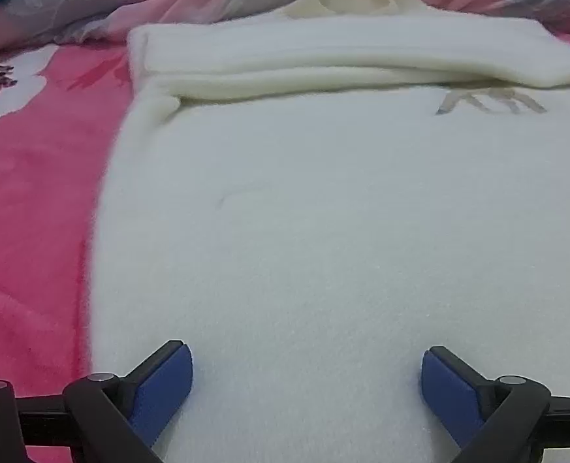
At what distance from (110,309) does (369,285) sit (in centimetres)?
9.6

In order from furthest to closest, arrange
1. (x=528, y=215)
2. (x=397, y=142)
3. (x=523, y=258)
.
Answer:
(x=397, y=142), (x=528, y=215), (x=523, y=258)

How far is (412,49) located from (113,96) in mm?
242

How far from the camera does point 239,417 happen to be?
0.137 metres

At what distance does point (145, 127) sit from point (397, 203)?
0.503 feet

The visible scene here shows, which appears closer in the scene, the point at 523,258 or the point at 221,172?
the point at 523,258

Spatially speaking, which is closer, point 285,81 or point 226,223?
point 226,223

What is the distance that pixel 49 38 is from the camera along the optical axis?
512 millimetres

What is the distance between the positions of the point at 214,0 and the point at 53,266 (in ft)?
1.274

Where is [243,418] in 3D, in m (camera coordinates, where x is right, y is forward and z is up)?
(-0.012, 0.136, -0.055)

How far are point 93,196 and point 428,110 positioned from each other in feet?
0.704

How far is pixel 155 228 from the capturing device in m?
0.205

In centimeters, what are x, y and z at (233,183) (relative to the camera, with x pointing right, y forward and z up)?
(-2.5, 23.4, 2.3)

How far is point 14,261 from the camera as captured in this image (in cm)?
20.0

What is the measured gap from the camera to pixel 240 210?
0.709 feet

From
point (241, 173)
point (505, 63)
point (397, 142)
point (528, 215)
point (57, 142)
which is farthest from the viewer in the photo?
point (505, 63)

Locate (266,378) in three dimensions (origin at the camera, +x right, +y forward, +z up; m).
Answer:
(-0.006, 0.148, -0.046)

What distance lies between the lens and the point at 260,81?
32.8cm

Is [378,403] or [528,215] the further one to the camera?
[528,215]

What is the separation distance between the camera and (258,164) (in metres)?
0.251

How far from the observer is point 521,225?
204 millimetres

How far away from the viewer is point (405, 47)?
351 millimetres

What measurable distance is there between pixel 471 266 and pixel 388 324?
0.048 m
